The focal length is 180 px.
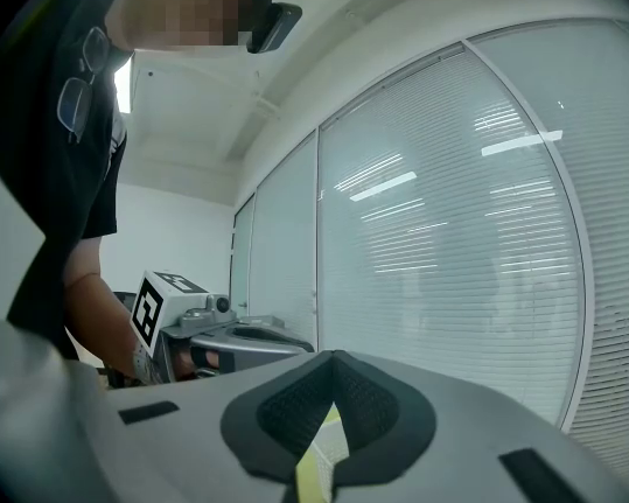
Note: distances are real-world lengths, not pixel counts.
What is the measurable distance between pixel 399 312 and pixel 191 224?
280.9 centimetres

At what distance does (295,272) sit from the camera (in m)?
1.138

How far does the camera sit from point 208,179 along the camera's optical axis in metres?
2.568

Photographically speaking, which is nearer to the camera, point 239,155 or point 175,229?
point 175,229

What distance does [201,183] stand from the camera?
249.9 centimetres

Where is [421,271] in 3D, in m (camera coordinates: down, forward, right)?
(0.068, 0.555, 0.380)

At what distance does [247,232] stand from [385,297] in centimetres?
179.7

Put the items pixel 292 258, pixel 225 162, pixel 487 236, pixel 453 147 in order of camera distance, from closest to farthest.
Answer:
1. pixel 487 236
2. pixel 453 147
3. pixel 292 258
4. pixel 225 162

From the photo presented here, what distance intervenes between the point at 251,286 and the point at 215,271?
1068 millimetres

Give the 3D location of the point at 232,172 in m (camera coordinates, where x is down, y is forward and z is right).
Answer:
(-1.369, 2.822, -1.421)

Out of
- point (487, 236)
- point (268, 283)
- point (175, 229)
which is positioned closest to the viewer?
point (487, 236)

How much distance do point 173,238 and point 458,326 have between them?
3.031 m

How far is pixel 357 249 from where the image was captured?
2.612 ft

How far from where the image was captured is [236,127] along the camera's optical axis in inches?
85.88

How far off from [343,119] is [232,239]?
2257mm

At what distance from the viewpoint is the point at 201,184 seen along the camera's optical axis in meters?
2.495

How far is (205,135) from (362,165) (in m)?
2.900

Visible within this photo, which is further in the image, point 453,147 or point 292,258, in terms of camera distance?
point 292,258

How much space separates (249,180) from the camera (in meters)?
2.294

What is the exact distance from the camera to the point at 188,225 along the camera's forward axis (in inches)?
90.98

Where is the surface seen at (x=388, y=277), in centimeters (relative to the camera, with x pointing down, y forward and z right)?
(10.1, 65.7, 29.1)

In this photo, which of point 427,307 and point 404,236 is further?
point 404,236

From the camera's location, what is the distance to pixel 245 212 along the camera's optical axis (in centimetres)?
224.5
